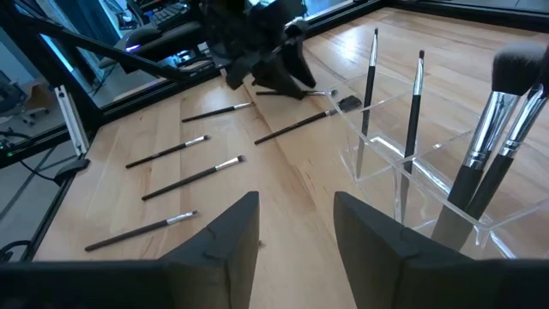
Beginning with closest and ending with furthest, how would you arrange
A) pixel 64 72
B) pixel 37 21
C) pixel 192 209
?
pixel 192 209, pixel 37 21, pixel 64 72

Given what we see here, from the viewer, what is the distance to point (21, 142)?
63.8cm

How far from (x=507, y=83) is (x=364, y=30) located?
0.480 m

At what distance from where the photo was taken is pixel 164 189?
0.360m

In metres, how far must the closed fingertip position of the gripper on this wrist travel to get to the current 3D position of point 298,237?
0.149

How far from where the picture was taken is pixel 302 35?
44.0cm

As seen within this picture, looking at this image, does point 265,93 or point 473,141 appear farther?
point 265,93

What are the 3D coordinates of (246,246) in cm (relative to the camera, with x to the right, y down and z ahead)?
(-0.7, 2.4, 7.5)

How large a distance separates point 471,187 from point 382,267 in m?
0.139

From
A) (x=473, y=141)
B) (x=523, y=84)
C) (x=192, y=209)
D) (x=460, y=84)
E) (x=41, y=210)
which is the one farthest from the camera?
(x=41, y=210)

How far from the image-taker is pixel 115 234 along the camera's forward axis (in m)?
0.326

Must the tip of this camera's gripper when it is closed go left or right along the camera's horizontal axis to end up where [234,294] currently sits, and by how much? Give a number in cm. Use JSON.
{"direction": "left", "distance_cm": 1.9}

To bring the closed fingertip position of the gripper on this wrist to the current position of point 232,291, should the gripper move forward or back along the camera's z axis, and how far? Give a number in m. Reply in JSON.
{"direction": "back", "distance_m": 0.048}

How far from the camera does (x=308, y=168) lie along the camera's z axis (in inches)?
12.25

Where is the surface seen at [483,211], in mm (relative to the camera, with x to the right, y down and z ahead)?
(131, 34, 171)

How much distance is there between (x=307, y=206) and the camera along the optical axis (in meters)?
0.271

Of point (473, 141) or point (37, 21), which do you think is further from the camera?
point (37, 21)

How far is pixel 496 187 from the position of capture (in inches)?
6.47

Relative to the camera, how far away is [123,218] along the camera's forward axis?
345 mm

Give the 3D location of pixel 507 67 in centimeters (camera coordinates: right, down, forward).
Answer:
(13.1, -5.0, 15.4)

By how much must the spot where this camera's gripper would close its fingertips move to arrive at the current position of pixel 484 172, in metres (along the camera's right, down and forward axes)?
(0.122, -0.008, 0.063)

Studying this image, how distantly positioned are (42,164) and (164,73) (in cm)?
32.8

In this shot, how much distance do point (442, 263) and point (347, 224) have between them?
3.5 cm

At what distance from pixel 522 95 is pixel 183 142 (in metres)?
0.404

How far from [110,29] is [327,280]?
552.2 cm

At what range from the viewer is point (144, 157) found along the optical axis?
446 millimetres

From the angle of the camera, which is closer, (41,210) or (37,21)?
(41,210)
